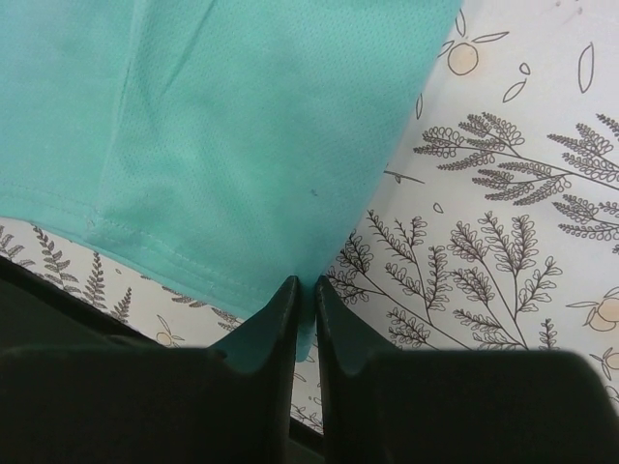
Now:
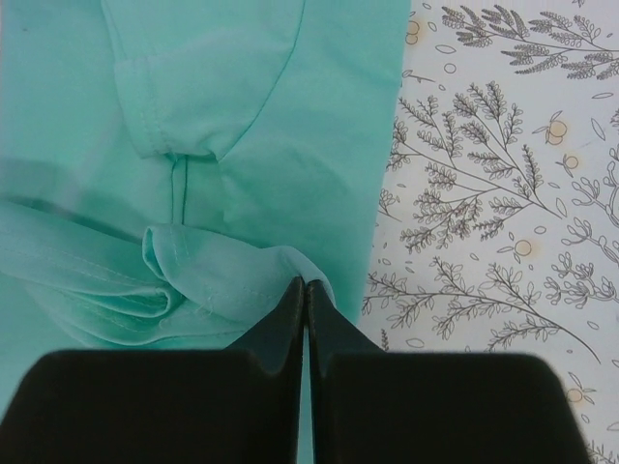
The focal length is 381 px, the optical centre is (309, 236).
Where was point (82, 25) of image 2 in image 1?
out of view
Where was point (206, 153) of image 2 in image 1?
out of view
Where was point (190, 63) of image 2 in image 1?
out of view
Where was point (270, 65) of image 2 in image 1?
out of view
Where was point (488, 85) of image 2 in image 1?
out of view
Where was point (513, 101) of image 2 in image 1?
out of view
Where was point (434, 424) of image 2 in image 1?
on the gripper
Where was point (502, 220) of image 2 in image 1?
out of view
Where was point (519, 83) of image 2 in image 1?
out of view
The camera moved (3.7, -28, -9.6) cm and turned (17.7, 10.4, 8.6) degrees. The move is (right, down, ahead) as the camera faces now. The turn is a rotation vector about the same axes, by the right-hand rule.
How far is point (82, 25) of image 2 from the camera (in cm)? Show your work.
Same point in image 1: out of view, so can't triangulate
Depth by eye ≈ 22.0 cm
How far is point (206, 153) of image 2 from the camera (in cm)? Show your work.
Same point in image 1: out of view, so can't triangulate
Depth by eye ≈ 20.6 cm
